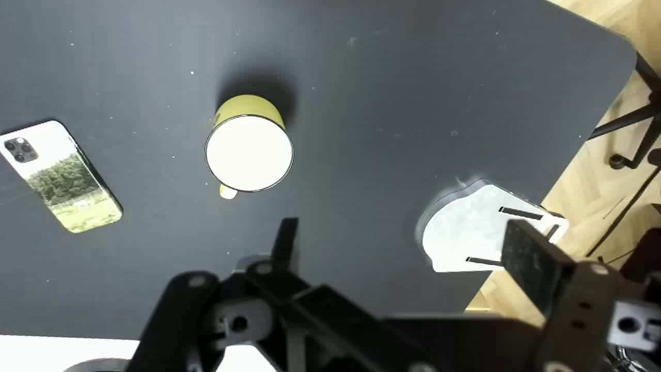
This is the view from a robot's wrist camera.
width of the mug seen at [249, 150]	9 centimetres
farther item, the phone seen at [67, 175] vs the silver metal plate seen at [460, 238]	The silver metal plate
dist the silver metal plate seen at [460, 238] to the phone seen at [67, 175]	58 centimetres
